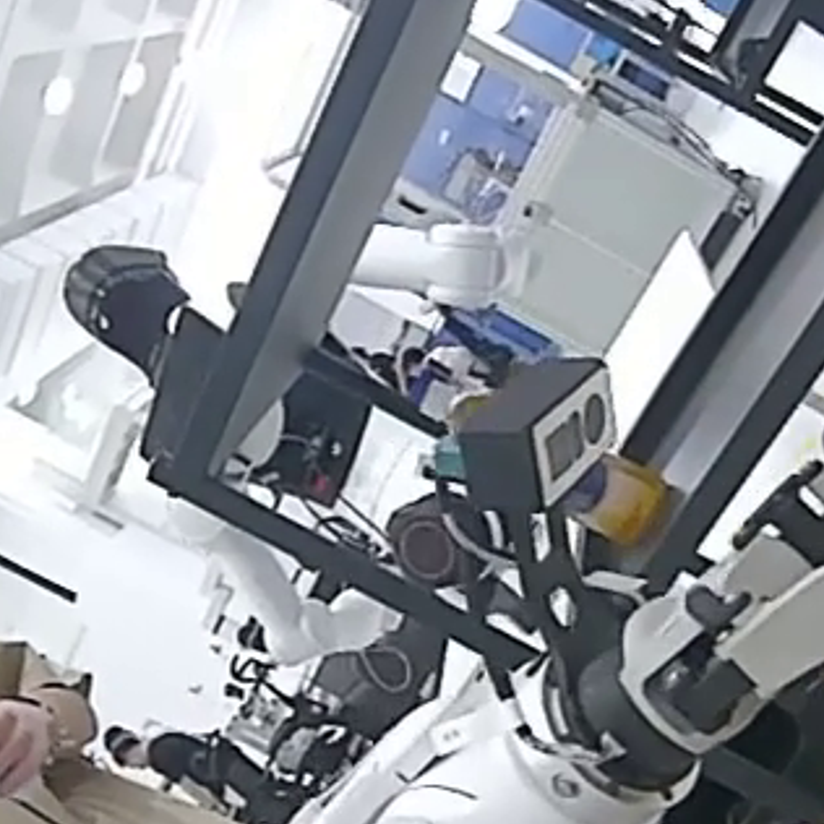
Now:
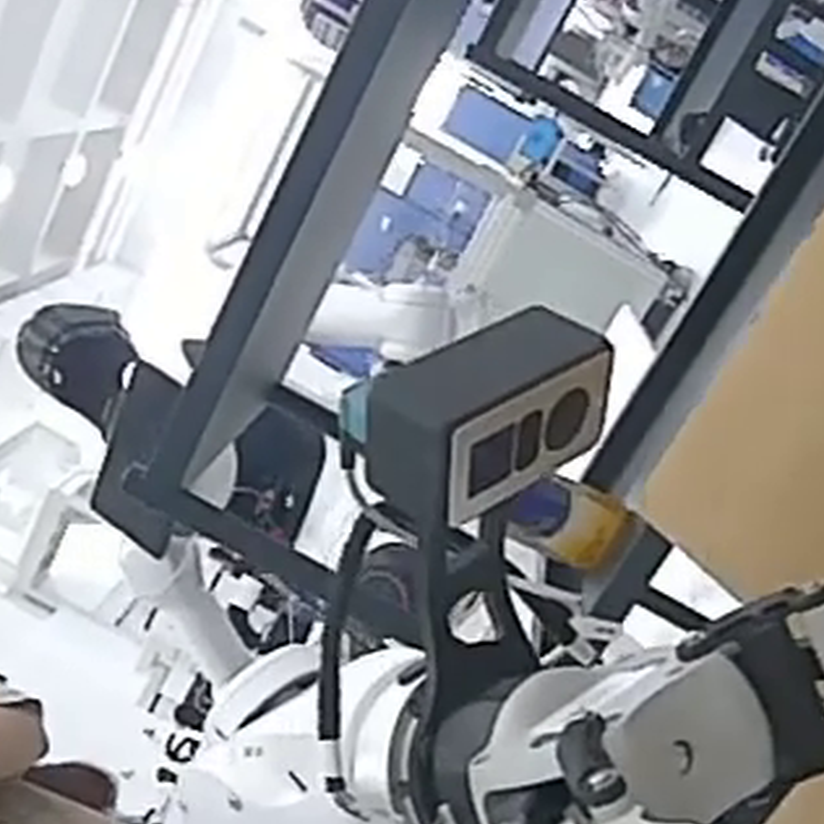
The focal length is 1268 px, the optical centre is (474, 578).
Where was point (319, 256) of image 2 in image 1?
[356, 210]
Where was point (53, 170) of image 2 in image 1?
[112, 79]
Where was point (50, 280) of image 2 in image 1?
[112, 192]
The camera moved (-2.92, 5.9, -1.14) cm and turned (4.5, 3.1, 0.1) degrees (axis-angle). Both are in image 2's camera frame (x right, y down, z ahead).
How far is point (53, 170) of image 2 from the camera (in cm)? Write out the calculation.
Match in image 1: (112, 79)
Lens distortion: too large to triangulate
Estimated depth ≈ 569.9 cm
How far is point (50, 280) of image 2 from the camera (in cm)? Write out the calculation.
Match in image 1: (112, 192)
Lens distortion: too large to triangulate
Estimated depth ≈ 598.5 cm
